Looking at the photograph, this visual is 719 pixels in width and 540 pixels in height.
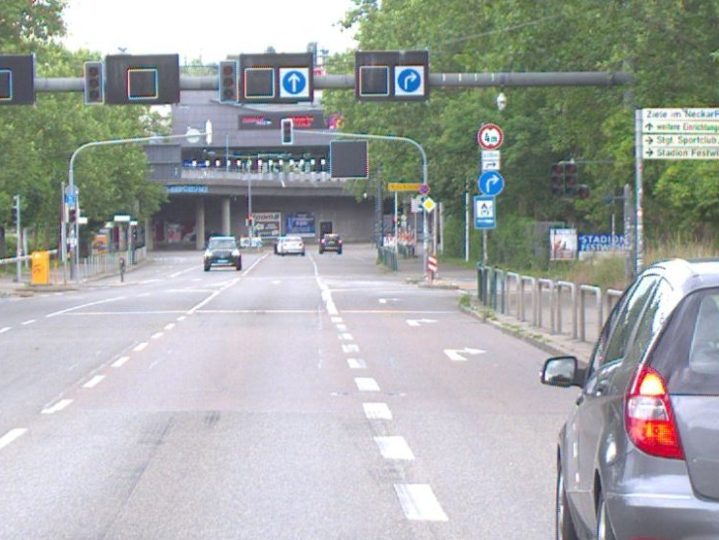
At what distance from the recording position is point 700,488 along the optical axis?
1328 cm

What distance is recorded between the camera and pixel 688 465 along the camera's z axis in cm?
1333

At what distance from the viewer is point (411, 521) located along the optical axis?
65.1 feet

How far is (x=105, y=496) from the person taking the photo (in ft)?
70.3
